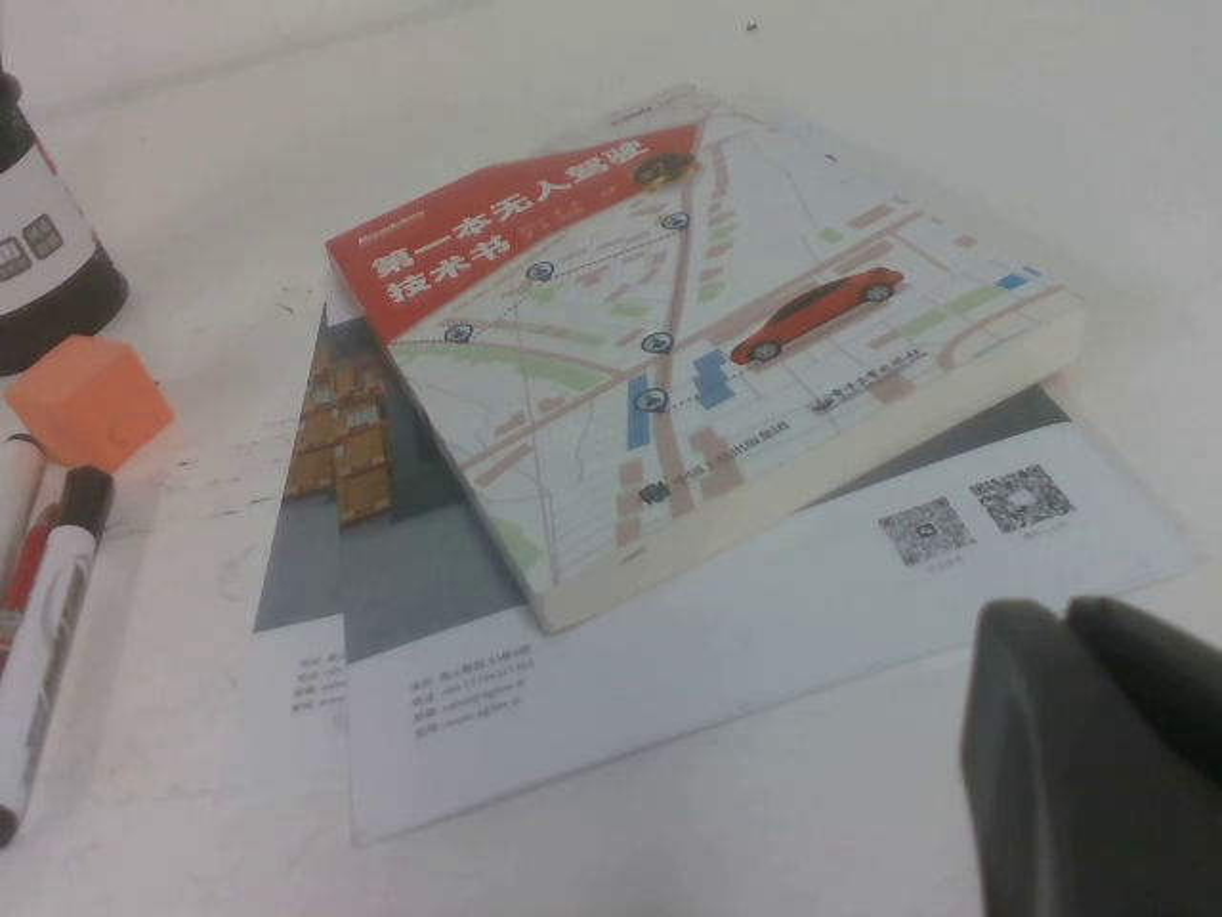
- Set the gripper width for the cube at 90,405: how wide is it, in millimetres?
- 47 millimetres
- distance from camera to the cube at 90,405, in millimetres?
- 426 millimetres
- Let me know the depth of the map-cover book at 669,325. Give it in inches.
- 15.5 inches
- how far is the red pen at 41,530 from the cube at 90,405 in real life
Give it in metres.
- 0.050 metres
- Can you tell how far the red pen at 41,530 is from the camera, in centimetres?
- 40.5 centimetres
